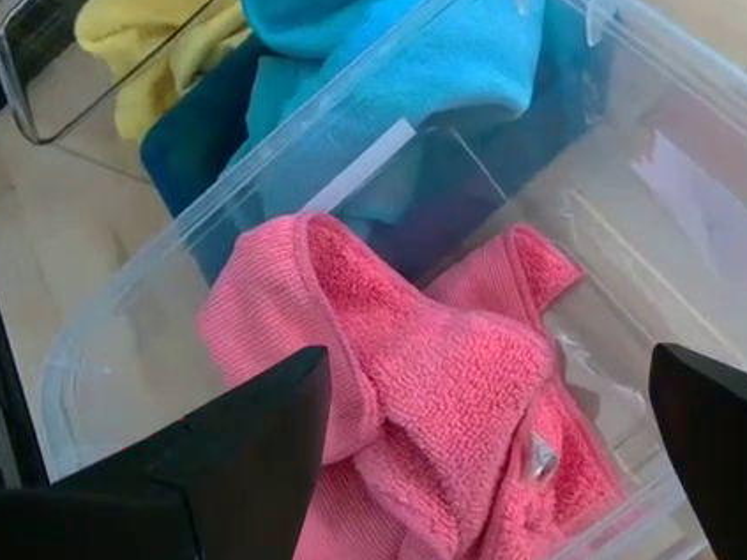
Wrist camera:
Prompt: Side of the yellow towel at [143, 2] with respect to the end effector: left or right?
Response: left

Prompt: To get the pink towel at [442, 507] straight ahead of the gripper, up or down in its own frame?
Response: down

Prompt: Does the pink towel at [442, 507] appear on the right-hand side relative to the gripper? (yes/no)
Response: no

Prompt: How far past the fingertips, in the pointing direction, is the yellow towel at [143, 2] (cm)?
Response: 32.6 centimetres

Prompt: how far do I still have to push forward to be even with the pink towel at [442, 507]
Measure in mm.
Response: 66 millimetres

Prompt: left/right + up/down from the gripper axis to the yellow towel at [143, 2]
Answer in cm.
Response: left by 21.2 centimetres, then up by 9.1 centimetres

